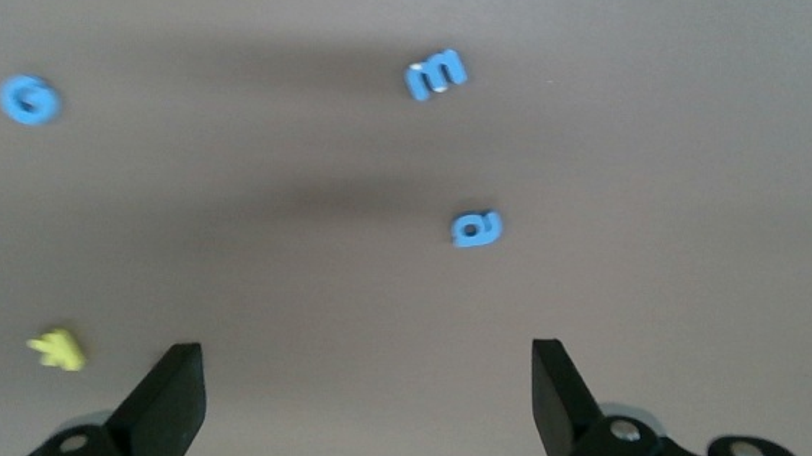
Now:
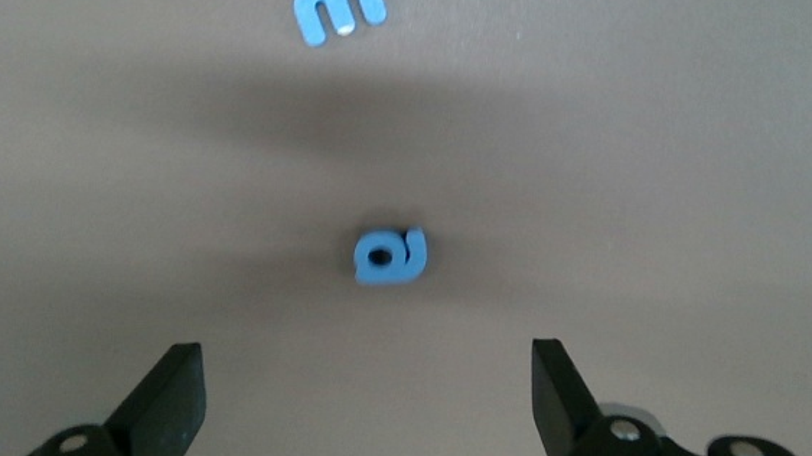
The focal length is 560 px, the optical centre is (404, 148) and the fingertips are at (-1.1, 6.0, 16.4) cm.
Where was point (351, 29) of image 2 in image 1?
[444, 88]
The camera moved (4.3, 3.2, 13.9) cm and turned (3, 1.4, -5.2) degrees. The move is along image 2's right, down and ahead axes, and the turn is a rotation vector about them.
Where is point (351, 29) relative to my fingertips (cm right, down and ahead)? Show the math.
Match in image 1: (444, 88)
Lens distortion: small
Corrected for the turn = (444, 88) rotated by (-3, -1.4, 5.2) degrees = (434, 121)
Disparity in y = 121 - 29 = 92 px
Pixels from centre = 121 - 148 = -27 px
Depth = (focal length · move down - pixels from centre · move ahead) / disparity = (560 · 3.2 - (-27) · 13.9) / 92 = (1792 - (-375.3)) / 92 = 2167.3 / 92 = 23.6 cm
Right of the camera = (x - centre x) · depth / focal length = (351 - 404) · 23.6 / 560 = -2.2 cm
Down from the camera = (y - centre y) · depth / focal length = (29 - 148) · 23.6 / 560 = -5.0 cm
Offset = (right, down, depth) - fingertips = (-2.2, -5.0, 23.6) - (-1.1, 6.0, 16.4) = (-1.1, -11.0, 7.2) cm
Would closing now pinch that exact spot? no
